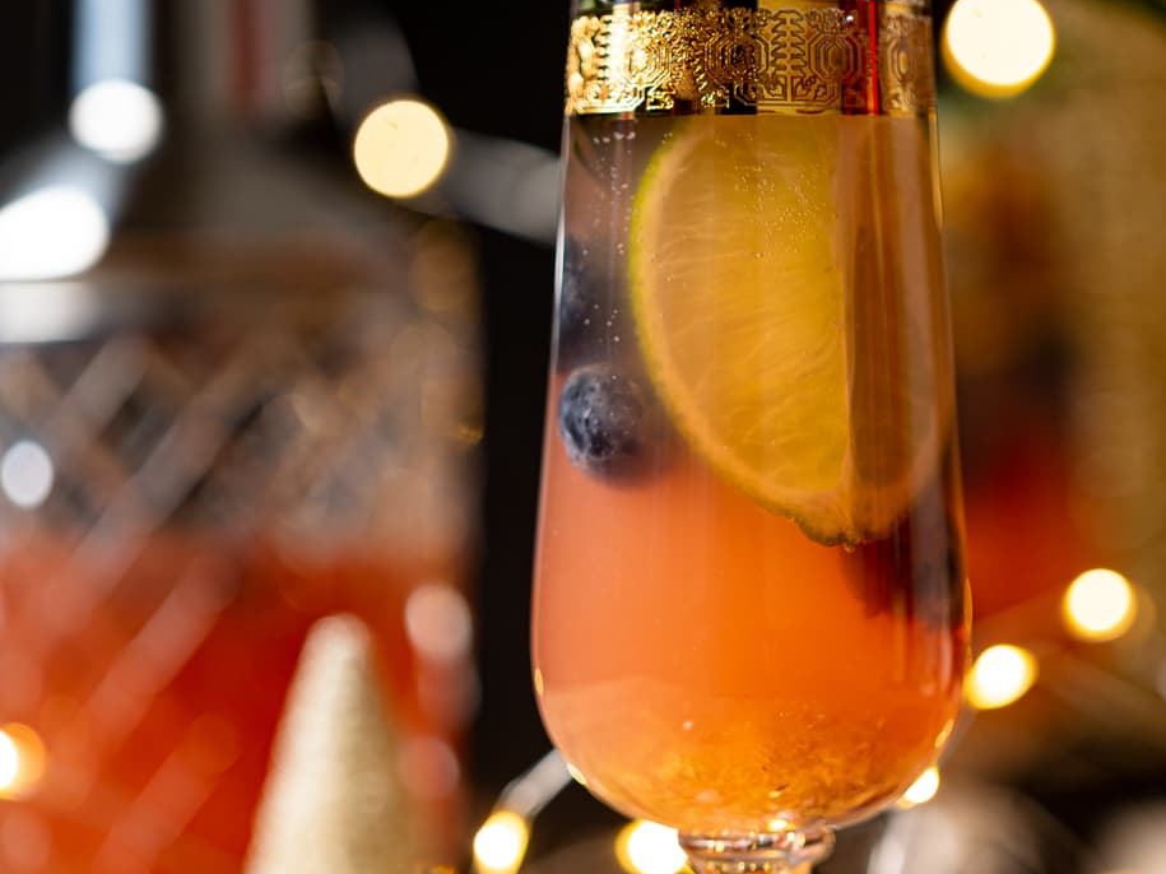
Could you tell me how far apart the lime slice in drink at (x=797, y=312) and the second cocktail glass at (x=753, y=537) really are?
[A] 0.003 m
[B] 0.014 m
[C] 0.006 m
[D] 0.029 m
D
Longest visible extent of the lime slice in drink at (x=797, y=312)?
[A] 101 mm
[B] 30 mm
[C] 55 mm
C
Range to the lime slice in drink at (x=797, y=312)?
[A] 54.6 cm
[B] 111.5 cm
A
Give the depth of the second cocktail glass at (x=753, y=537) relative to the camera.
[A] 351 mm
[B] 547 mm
B
